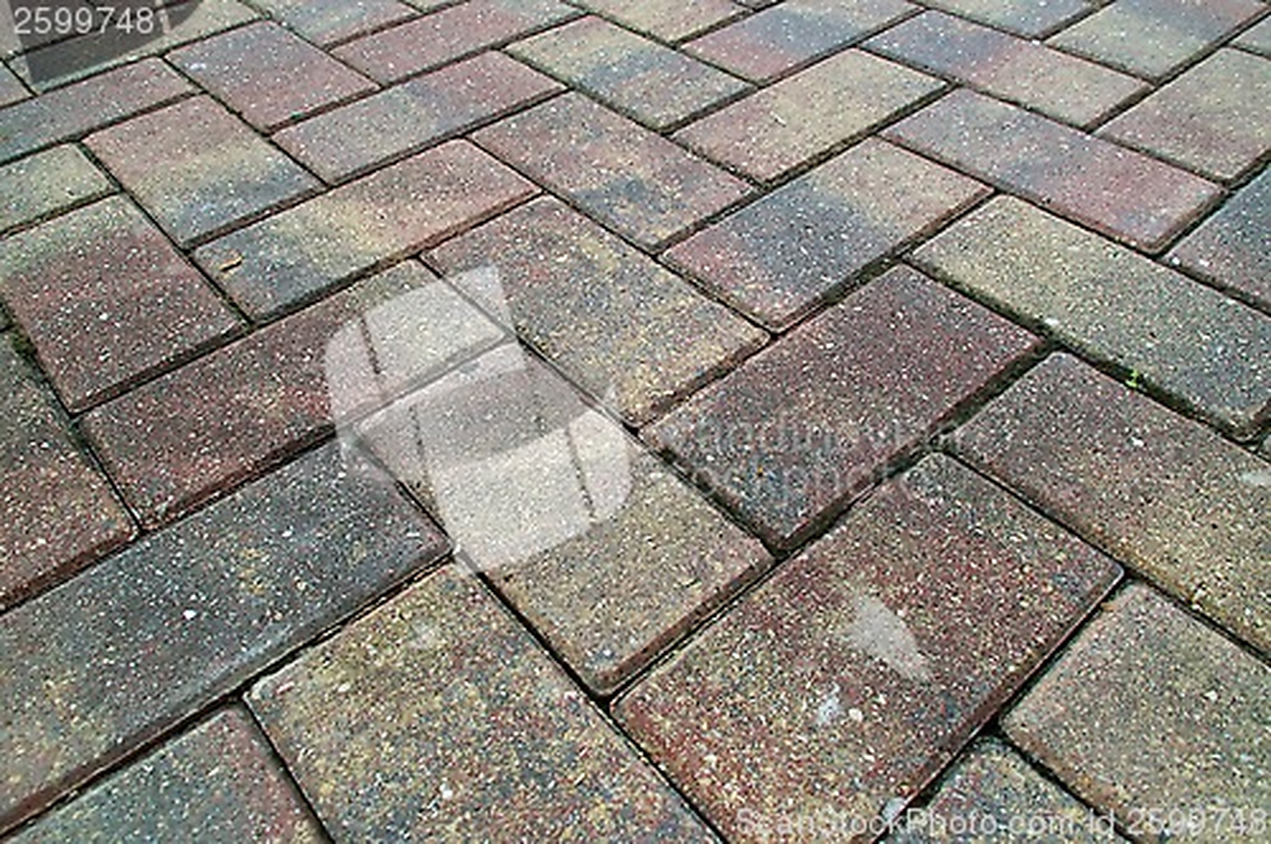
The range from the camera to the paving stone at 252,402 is 740 millimetres.
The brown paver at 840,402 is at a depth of 731 millimetres.
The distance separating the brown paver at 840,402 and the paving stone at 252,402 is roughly 275 millimetres.
